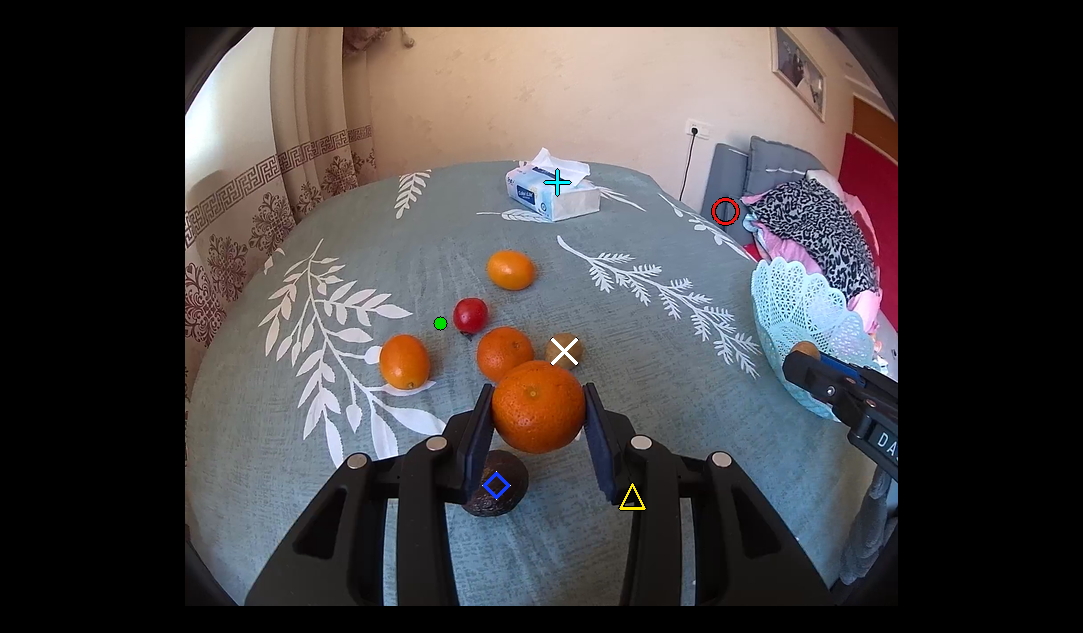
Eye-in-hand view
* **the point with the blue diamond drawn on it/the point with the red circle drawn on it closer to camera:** The point with the blue diamond drawn on it
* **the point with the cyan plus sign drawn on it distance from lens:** 14 inches
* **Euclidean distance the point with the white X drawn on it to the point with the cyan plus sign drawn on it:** 10 inches
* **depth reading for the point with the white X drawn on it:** 7 inches
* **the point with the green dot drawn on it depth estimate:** 9 inches
